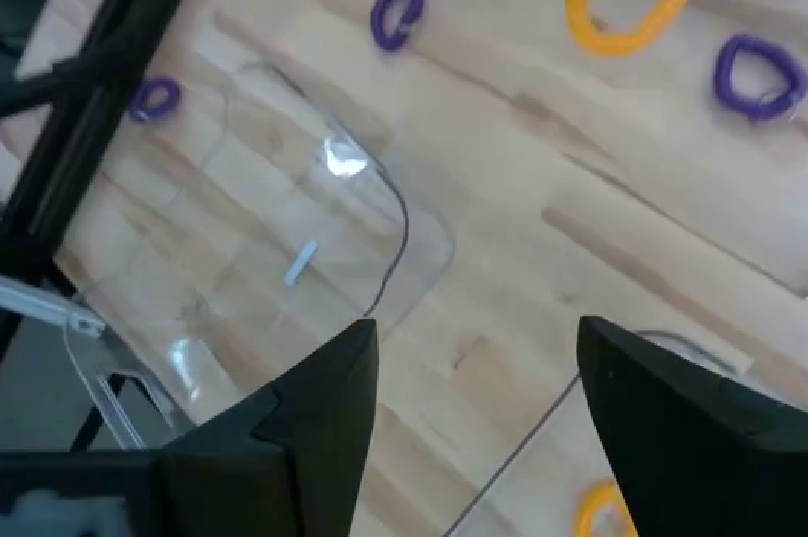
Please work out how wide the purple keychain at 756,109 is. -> 53 mm
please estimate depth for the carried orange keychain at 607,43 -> 329 mm
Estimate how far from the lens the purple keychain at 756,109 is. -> 288 mm
